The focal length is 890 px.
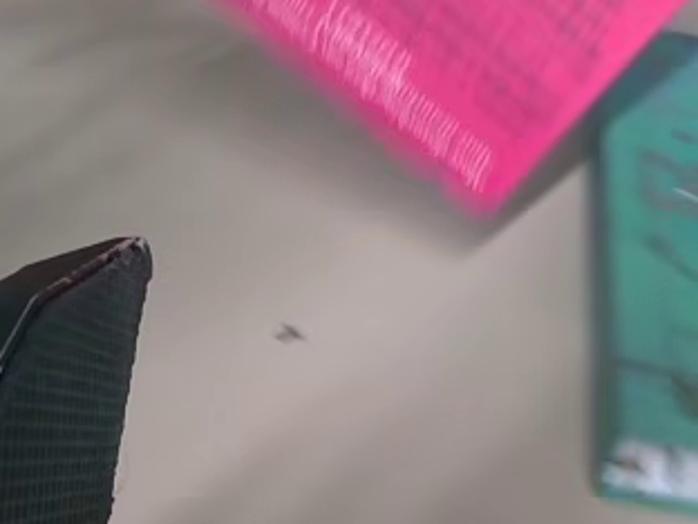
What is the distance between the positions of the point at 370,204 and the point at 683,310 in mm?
126

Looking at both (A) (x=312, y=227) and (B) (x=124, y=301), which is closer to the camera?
(B) (x=124, y=301)

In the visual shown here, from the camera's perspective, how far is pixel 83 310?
8.5 centimetres

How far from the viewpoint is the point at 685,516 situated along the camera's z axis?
27.5 cm

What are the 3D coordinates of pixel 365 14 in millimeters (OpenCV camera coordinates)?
(6, -84, 290)

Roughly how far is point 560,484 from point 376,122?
0.132 meters

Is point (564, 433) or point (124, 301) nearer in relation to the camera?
point (124, 301)

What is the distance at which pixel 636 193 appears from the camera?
1.124 ft

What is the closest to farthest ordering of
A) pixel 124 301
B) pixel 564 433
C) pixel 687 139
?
pixel 124 301
pixel 564 433
pixel 687 139

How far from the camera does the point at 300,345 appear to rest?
306mm

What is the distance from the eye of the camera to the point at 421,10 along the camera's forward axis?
300 mm

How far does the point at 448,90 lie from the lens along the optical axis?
29.6 cm

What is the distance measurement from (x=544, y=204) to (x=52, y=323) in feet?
1.033

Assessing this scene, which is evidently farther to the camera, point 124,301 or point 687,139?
point 687,139

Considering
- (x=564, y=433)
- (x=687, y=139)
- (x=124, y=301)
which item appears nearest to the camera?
(x=124, y=301)

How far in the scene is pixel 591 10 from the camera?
11.48 inches

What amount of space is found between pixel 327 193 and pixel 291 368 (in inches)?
3.40

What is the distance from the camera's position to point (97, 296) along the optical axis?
89 mm

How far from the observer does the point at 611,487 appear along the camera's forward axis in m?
0.281

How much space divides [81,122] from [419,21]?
6.24 inches

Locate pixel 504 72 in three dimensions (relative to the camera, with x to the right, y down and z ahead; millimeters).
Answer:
(55, -66, 303)

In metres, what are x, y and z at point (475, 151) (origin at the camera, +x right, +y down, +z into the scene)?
(0.043, -0.038, 0.298)

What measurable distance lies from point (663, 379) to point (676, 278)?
4.7 cm
